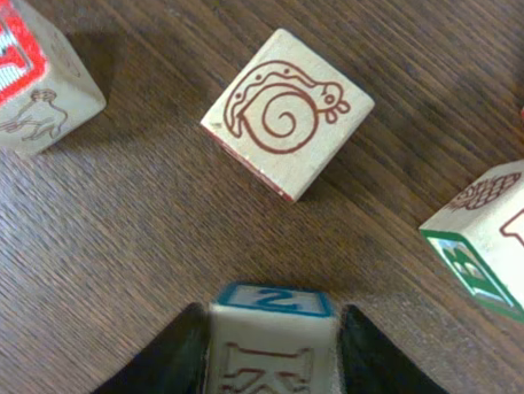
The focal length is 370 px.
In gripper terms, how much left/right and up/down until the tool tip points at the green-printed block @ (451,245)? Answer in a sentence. For a straight-on approach to the green-printed block @ (451,245), shift the end effector 49 mm to the right and 15 mm up.
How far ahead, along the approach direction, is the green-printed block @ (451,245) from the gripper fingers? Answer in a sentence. Along the gripper's pointing direction, the green-printed block @ (451,245) lies ahead of the fingertips by 13 mm.
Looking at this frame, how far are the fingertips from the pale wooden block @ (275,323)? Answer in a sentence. Right now, the pale wooden block @ (275,323) is 7 mm from the gripper tips.
